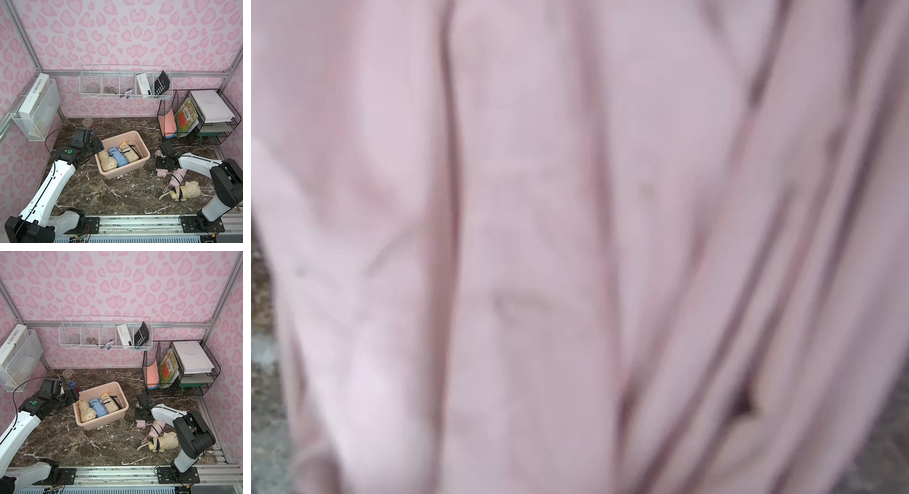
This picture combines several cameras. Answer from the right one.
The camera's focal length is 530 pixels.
Operator: Let me know the depth of the spot at pixel (906, 395). I need it in metres. Digits only.
Robot: 0.101
Operator: How far does the camera sit from the spot at pixel (273, 478)? I need it in metres. Digits only.
Robot: 0.098
Operator: Estimate, in the real 3D scene, the distance from the spot at pixel (265, 452) to the spot at pixel (906, 395). I need it in metres. Digits only.
Robot: 0.121
Operator: Measure the spot at pixel (272, 411) to the spot at pixel (273, 478), straight line. I need it in metres. Digits only.
Robot: 0.014
Operator: How far does the camera sit from the spot at pixel (272, 411)? I need it in metres. Digits only.
Robot: 0.098
Operator: Tell me how far into the scene the spot at pixel (279, 441) sits, measured from the camera. I need it in metres. Digits only.
Robot: 0.098
Operator: Guess how far the spot at pixel (265, 452) is from the lens. I need it in metres. Digits only.
Robot: 0.098
